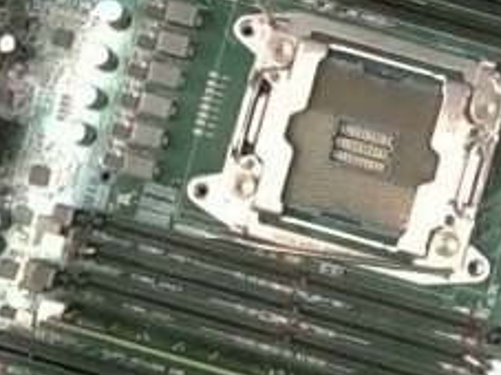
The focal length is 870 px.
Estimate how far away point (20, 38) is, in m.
0.29
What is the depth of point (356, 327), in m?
0.29
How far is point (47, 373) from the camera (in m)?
0.29
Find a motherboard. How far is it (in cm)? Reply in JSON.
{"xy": [288, 170], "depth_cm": 28.7}
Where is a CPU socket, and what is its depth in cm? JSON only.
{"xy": [367, 135], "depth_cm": 28.7}
